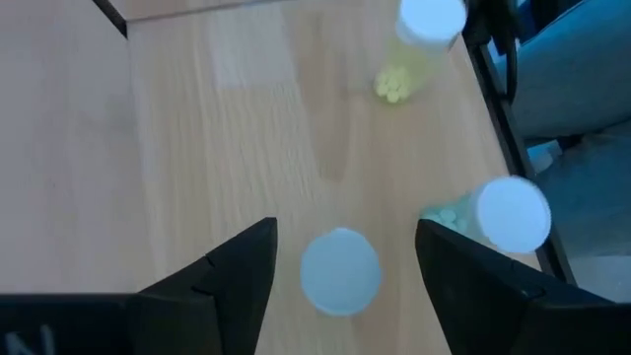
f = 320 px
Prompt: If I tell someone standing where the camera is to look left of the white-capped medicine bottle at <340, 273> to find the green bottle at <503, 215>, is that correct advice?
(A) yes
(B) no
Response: (B) no

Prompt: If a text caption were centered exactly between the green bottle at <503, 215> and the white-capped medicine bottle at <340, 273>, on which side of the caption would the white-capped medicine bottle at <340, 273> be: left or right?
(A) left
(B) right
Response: (A) left

